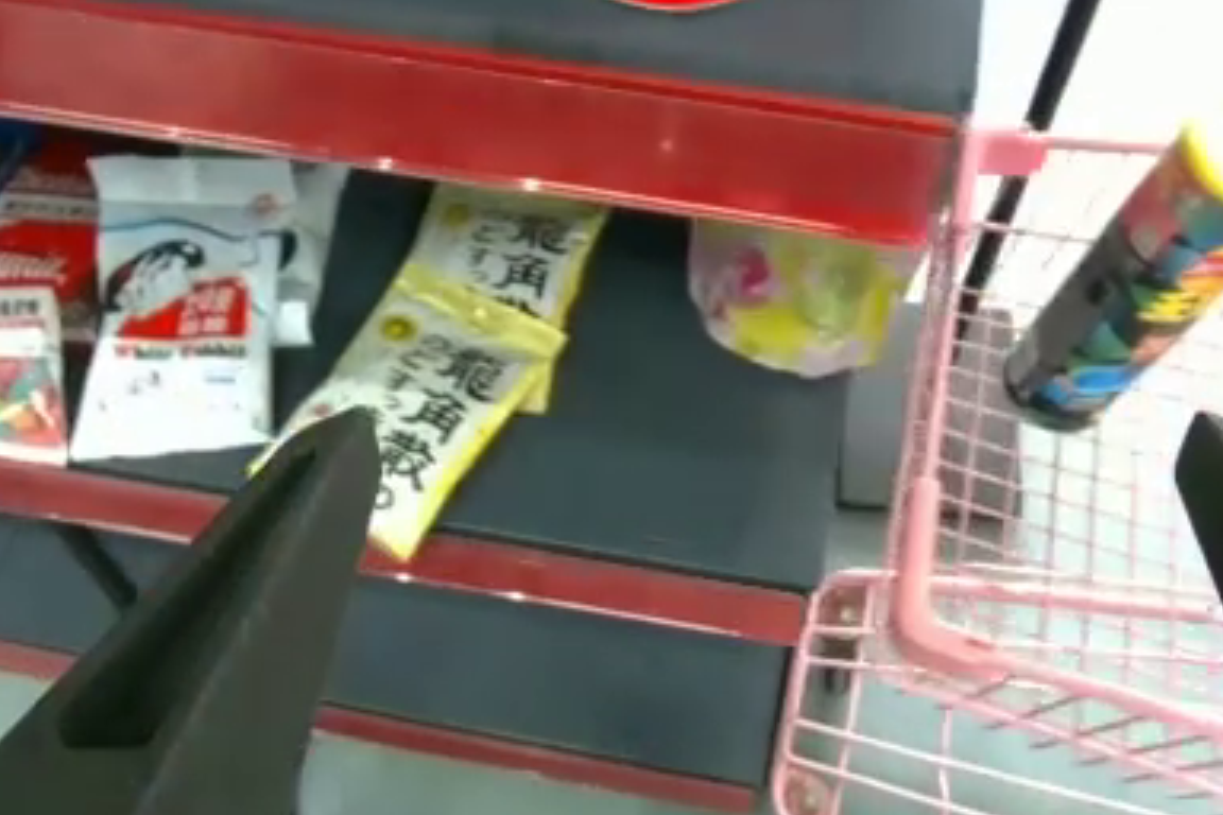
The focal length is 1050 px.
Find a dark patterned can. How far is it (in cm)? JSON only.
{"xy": [1129, 259], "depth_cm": 49.3}
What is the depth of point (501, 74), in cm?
30.0
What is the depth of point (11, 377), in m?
0.70
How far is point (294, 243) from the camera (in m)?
0.73
